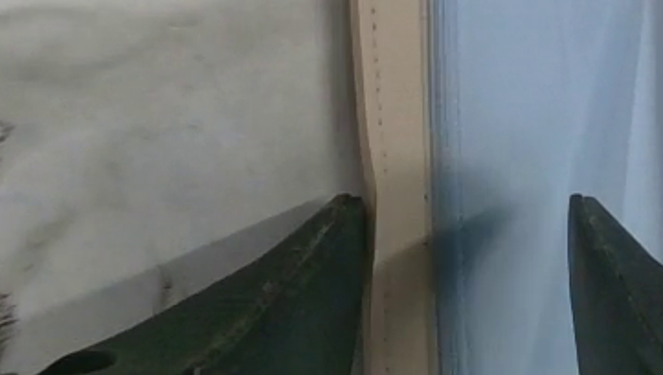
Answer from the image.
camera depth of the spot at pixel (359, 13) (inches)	5.8
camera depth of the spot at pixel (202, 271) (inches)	5.8
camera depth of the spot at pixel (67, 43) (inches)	5.3
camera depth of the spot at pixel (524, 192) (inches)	6.4
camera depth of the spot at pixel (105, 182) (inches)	5.5
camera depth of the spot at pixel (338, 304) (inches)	5.0
